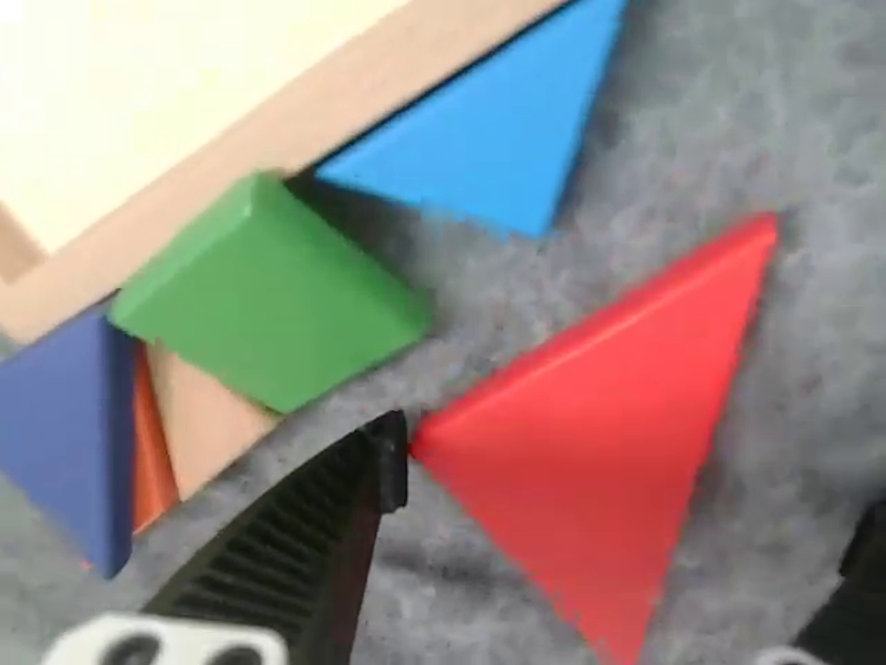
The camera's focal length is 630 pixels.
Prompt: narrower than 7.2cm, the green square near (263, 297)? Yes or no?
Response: Yes

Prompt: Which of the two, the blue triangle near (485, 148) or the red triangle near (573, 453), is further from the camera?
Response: red triangle

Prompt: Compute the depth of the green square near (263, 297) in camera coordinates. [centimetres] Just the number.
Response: 9.7

